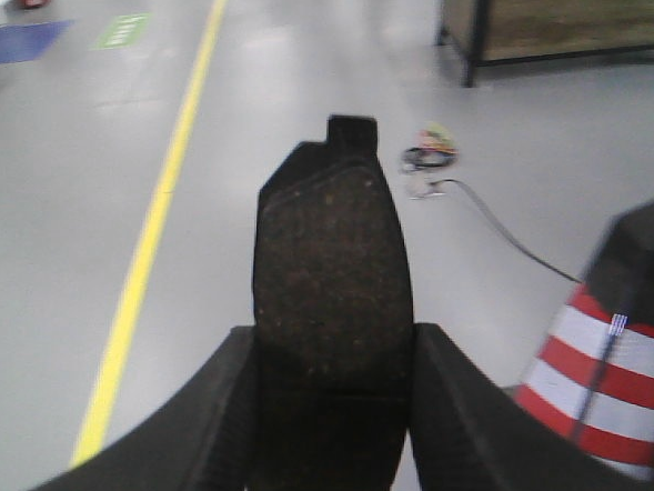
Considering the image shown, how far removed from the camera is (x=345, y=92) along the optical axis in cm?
277.8

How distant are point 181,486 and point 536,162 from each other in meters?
2.249

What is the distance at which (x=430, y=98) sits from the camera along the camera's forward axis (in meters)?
2.663

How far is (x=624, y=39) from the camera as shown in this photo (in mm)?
2645

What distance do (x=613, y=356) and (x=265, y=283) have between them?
0.873 m

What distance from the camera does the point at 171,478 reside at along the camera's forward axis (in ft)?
0.231

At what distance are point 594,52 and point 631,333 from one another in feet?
7.619

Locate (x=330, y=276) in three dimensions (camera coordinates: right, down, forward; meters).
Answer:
(0.001, 0.007, 0.117)

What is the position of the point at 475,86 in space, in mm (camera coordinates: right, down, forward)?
(746, -801, 2728)

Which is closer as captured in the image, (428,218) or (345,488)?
(345,488)

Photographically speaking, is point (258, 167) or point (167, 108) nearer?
point (258, 167)

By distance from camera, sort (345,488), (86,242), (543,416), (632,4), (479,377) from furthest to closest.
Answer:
1. (632,4)
2. (86,242)
3. (543,416)
4. (345,488)
5. (479,377)

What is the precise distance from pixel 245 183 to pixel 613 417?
156.8 centimetres

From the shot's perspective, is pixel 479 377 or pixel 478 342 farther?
pixel 478 342

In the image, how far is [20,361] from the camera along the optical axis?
1.520 m

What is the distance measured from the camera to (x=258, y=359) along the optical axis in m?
0.115

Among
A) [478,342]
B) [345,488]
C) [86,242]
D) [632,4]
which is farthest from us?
[632,4]

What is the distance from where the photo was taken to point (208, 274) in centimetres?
174.4

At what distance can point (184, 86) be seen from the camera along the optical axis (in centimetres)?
300.0

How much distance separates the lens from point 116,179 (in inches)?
88.76

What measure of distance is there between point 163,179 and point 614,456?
1.830 m

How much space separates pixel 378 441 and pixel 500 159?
7.182ft

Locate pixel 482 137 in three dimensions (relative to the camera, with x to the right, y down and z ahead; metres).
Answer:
(0.663, -0.463, 2.323)
